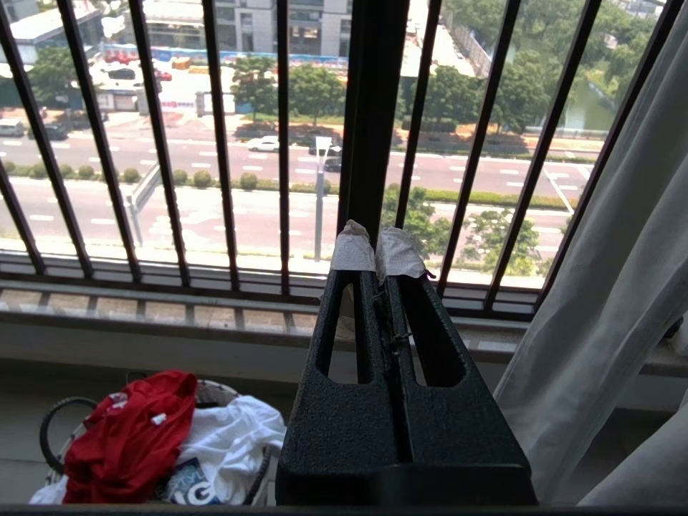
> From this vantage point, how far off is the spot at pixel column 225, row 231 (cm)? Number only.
105.6
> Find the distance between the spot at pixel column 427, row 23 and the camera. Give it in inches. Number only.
30.7
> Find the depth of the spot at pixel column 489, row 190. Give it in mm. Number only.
994
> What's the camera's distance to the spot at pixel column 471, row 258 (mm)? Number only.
1123
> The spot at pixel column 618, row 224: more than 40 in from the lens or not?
no
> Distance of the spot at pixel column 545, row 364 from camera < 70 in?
yes
